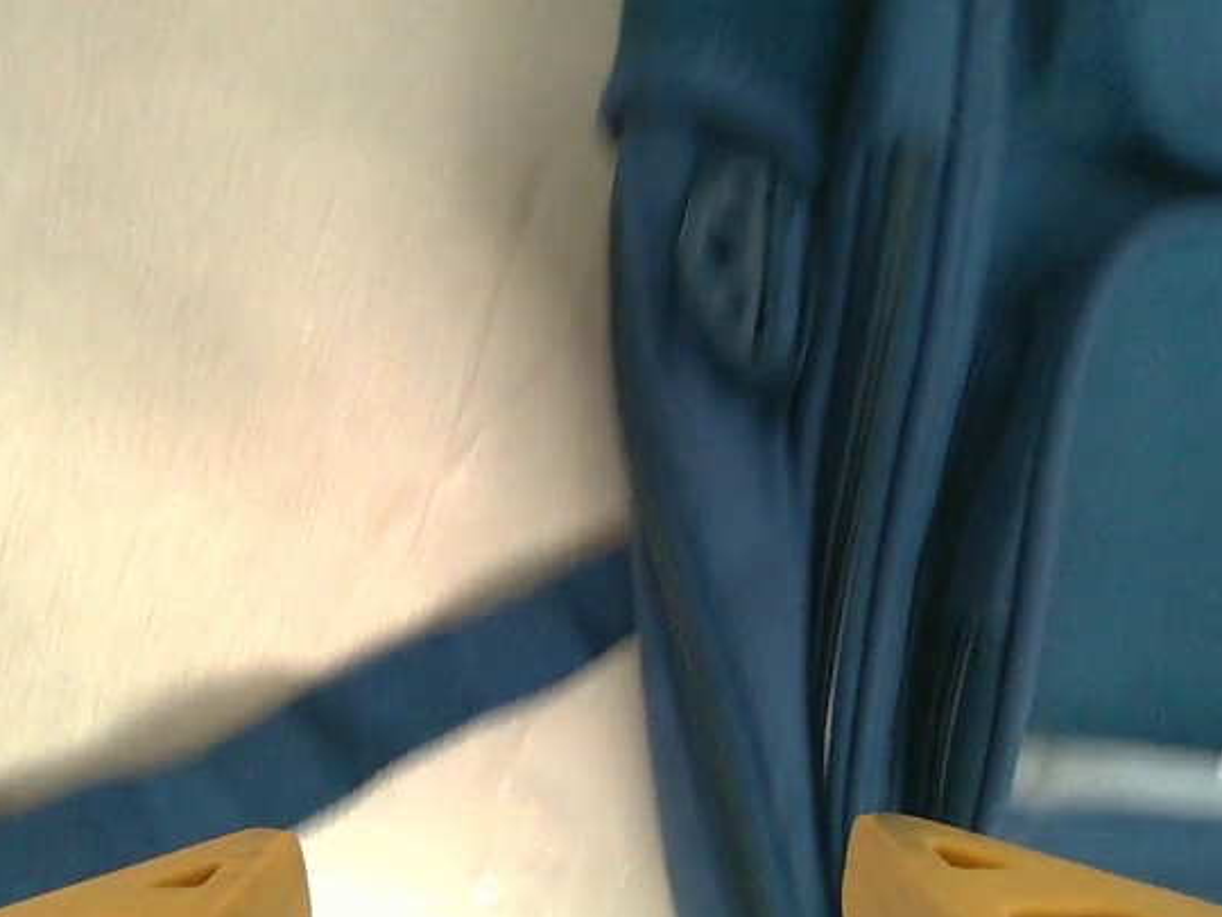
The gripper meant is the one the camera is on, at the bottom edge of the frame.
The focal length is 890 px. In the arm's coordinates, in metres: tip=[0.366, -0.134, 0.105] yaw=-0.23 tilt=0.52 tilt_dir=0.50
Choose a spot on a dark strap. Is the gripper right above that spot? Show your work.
Dark strap: at (367, 703)
Spot straight below the gripper: (401, 669)
Gap right in the picture: about -0.008 m
Gap up in the picture: about -0.006 m
Picture right, in the arm's axes = (cos(yaw), sin(yaw)) = (cos(-0.23), sin(-0.23)) = (0.974, -0.228)
Picture up, in the arm's axes = (-sin(yaw), cos(yaw)) = (0.228, 0.974)
Move = gap right * picture right + gap up * picture up = -0.008 * (0.974, -0.228) + (-0.006) * (0.228, 0.974) = (-0.009, -0.004) m
New position = tip + move = (0.366, -0.134) + (-0.009, -0.004) = (0.357, -0.138) m
Distance to move = sqrt((-0.009)^2 + (-0.004)^2) = 0.010 m
Lined up (within 0.02 m)? 0.010 < 0.02, so yes
